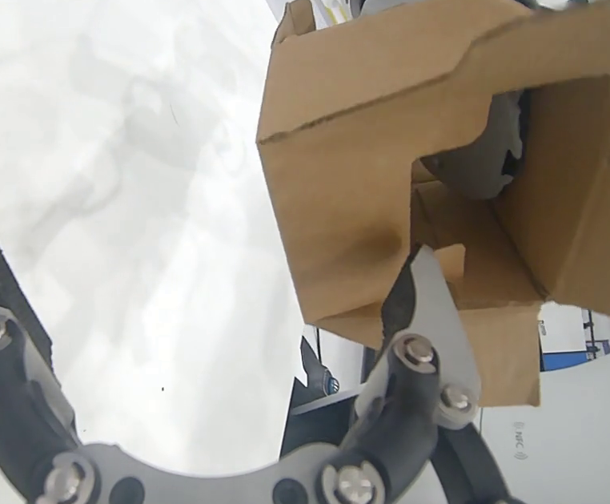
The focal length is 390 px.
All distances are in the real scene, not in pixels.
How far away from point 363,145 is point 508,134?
62mm

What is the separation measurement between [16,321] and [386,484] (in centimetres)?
7.7

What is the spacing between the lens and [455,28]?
0.376 ft

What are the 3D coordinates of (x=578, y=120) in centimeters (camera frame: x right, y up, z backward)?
(6.7, 3.3, -10.7)

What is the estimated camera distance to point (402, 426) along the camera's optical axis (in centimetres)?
7.6

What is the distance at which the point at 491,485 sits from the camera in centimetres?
8.1

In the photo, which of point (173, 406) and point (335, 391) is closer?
point (173, 406)

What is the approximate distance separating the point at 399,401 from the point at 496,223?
0.11 m

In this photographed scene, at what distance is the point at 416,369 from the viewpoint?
0.09 metres

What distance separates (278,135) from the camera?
0.09m

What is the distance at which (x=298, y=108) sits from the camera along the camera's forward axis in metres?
0.10

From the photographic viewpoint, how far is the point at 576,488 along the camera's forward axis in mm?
406

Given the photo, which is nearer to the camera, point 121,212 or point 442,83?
point 442,83

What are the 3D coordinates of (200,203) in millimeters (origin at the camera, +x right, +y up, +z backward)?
(-99, 47, -358)

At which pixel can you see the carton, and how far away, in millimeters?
(356, 165), 103 millimeters

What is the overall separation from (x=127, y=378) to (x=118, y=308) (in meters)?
0.05

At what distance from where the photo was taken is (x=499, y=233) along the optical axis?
0.16 metres

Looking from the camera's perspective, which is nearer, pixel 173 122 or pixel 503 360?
pixel 503 360
